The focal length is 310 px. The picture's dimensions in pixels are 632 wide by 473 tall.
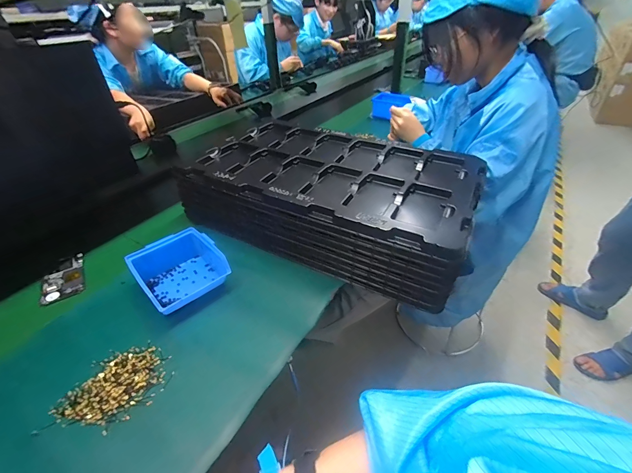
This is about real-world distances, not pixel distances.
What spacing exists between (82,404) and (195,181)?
1.296ft

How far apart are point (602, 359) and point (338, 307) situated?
37.75 inches

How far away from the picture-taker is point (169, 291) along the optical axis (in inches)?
20.32

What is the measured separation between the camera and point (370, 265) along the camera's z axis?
0.50 metres

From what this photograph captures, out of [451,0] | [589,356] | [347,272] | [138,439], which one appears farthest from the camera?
[589,356]

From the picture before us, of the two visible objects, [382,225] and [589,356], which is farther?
[589,356]

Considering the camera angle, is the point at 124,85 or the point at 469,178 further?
the point at 124,85

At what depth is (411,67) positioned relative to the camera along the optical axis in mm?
1294

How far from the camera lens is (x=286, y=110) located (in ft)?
5.65

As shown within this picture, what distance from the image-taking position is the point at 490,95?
676 millimetres

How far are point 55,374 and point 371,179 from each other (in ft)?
1.86

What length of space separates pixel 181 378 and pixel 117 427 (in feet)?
0.27

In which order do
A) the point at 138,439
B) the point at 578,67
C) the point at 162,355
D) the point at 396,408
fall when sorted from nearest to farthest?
1. the point at 396,408
2. the point at 138,439
3. the point at 162,355
4. the point at 578,67

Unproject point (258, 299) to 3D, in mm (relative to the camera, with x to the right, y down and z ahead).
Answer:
(-97, 106, 518)

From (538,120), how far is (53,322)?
0.97m

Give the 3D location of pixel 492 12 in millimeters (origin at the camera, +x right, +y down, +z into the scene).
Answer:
(364, -463, 633)

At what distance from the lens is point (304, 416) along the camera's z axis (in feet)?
3.53

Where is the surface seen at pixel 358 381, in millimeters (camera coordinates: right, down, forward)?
(165, 560, 1180)

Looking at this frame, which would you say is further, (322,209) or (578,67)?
(578,67)

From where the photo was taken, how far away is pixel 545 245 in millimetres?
1528

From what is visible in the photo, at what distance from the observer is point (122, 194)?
3.299 feet

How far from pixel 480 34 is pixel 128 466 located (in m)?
0.94

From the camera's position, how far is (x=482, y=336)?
1.21 m
